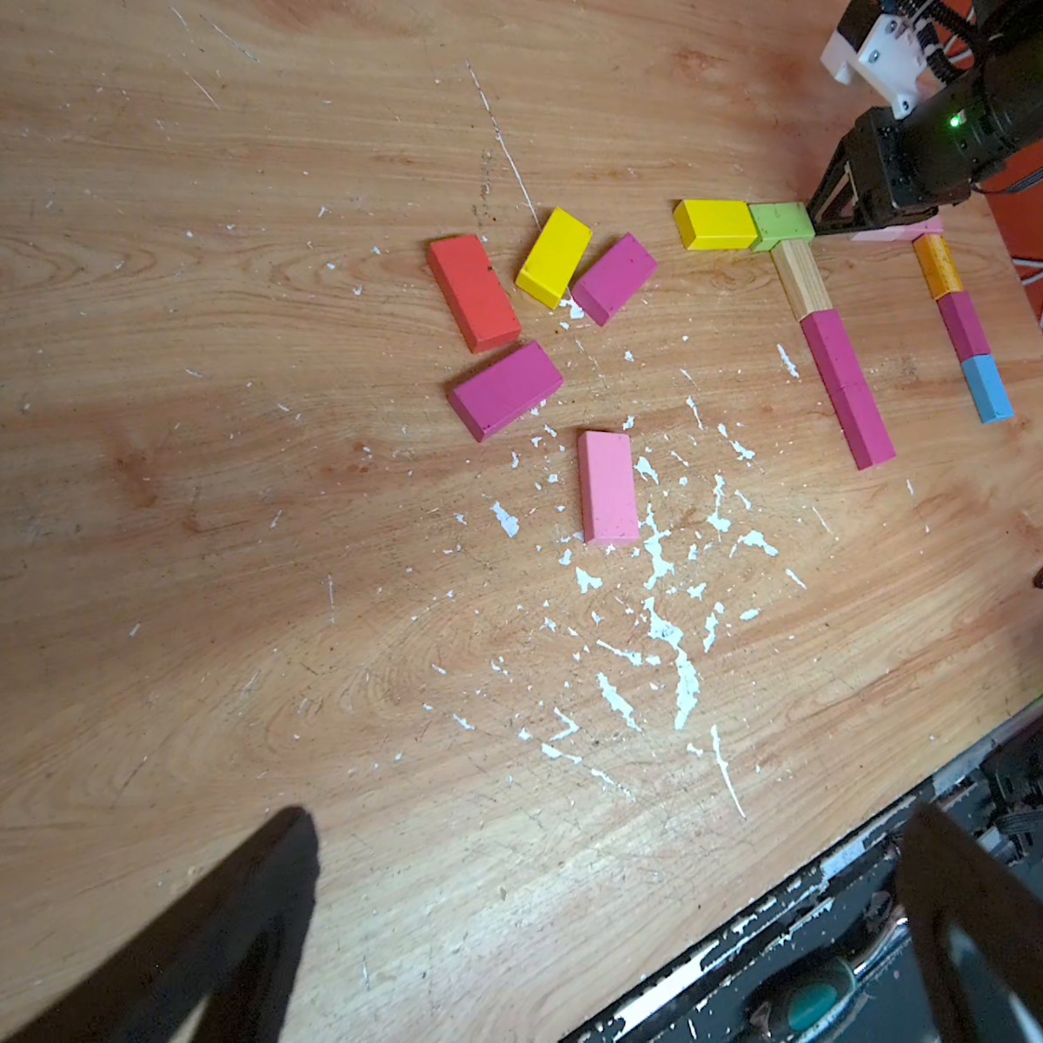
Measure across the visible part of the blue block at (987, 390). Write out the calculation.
Physical size ≈ 5.8 cm
Edges: (973, 356), (999, 419)
Apparent size = √((999 − 973)² + (419 − 356)²) = 68 px
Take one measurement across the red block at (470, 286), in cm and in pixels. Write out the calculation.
Physical size ≈ 6.4 cm
Edges: (448, 239), (499, 346)
Apparent size = √((499 − 448)² + (346 − 239)²) = 119 px
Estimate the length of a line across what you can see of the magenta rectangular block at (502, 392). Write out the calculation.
Physical size ≈ 6.1 cm
Edges: (462, 418), (551, 362)
Apparent size = √((551 − 462)² + (418 − 362)²) = 105 px
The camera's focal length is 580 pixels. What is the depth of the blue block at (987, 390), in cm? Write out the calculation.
Distance from the camera = focal length × physical size / apparent size = 580 × 5.8 / 68 = 49.5 cm
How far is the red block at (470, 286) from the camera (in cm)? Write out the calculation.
Distance from the camera = focal length × physical size / apparent size = 580 × 6.4 / 119 = 31.2 cm
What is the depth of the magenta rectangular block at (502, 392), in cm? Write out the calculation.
Distance from the camera = focal length × physical size / apparent size = 580 × 6.1 / 105 = 33.7 cm
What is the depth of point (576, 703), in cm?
30.9
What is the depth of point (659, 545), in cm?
35.4
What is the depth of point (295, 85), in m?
0.33
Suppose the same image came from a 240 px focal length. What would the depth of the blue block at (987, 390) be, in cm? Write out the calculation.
Distance from the camera = focal length × physical size / apparent size = 240 × 5.8 / 68 = 20.5 cm
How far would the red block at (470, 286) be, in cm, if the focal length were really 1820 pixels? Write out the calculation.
Distance from the camera = focal length × physical size / apparent size = 1820 × 6.4 / 119 = 97.9 cm
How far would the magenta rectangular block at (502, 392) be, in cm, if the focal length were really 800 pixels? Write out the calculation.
Distance from the camera = focal length × physical size / apparent size = 800 × 6.1 / 105 = 46.5 cm
